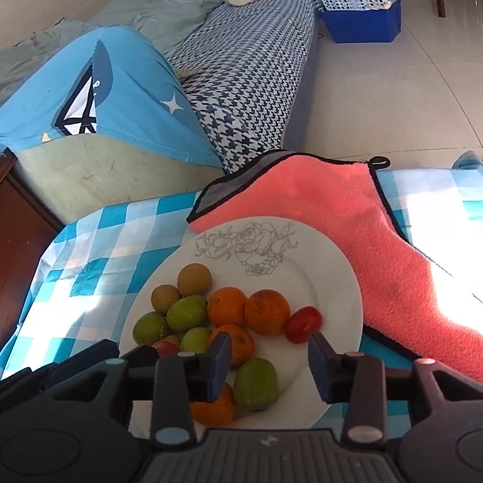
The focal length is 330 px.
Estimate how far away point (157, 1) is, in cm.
91.8
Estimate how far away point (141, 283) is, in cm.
32.9
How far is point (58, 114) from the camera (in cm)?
30.8
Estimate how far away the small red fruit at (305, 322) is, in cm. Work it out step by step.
True size ~ 2.7 cm
Endpoints: (287, 338), (319, 312)
Apparent size = sqrt((319 - 287)**2 + (338 - 312)**2) = 41 px
Depth = focal length * true size / apparent size = 330 * 2.7 / 41 = 21.7 cm
